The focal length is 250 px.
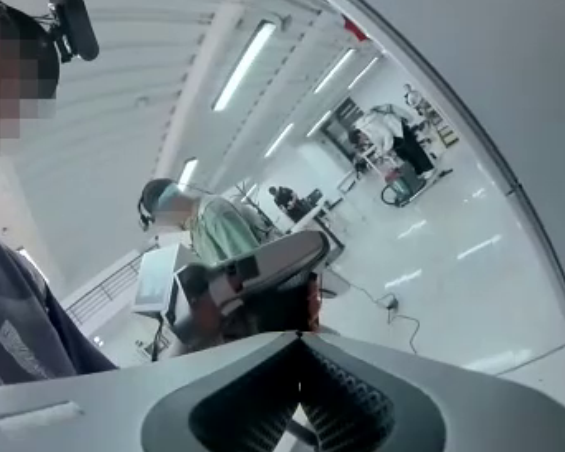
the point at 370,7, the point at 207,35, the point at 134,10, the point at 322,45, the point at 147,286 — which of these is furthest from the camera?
the point at 322,45

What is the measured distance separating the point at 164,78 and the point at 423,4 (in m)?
2.401

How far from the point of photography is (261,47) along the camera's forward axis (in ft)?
6.983

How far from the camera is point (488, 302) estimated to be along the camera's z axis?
1.023 m

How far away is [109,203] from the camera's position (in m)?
2.832

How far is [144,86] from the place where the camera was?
199.8cm

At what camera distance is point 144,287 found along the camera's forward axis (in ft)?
0.739

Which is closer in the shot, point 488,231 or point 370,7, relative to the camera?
point 370,7

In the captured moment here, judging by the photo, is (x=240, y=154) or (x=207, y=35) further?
(x=240, y=154)

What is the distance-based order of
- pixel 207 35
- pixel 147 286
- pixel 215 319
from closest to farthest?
pixel 215 319 → pixel 147 286 → pixel 207 35

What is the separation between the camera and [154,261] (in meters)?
0.231

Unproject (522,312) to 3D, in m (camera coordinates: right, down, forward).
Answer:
(1.048, 0.404, 0.807)

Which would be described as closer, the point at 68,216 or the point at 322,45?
the point at 68,216

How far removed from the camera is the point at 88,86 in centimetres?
154.1

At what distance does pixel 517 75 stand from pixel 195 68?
261.8 cm

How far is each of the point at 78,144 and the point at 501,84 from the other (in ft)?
9.220

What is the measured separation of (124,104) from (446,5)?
251.1 centimetres

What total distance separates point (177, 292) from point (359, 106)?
3.698m

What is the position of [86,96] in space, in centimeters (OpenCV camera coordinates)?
(-158.3, -100.4, 159.4)

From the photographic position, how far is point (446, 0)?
1.301ft

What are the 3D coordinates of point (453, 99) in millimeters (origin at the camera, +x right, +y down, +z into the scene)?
(436, -322, 514)

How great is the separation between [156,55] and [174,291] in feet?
7.995

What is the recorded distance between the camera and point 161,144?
2.869 metres
